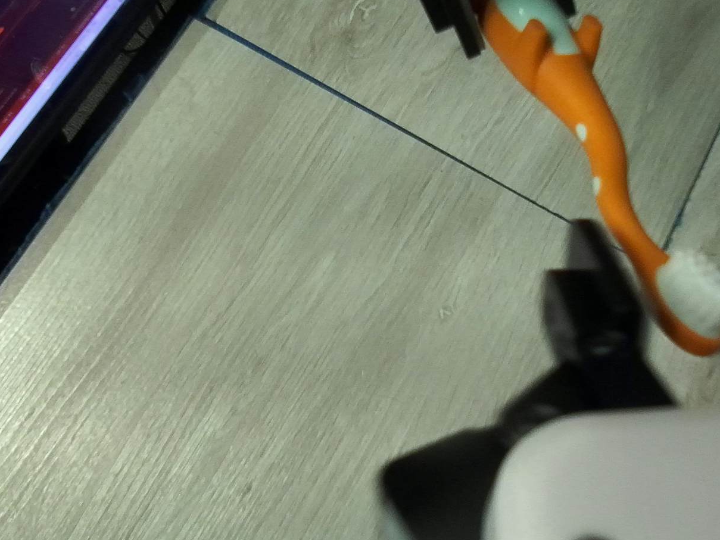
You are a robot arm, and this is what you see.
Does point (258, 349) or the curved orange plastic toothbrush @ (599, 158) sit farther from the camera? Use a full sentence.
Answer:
From the camera's viewpoint, the farther of point (258, 349) and the curved orange plastic toothbrush @ (599, 158) is point (258, 349).
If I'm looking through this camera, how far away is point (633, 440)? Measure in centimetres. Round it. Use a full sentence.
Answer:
Point (633, 440) has a depth from the camera of 8 centimetres.
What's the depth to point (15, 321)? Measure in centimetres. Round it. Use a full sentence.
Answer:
From the lens, point (15, 321) is about 35 centimetres away.
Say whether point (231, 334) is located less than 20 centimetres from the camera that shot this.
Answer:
No.
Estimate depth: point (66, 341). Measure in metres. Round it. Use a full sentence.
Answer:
The z-distance from the camera to point (66, 341) is 0.34 metres.
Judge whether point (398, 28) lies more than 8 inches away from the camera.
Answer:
Yes.
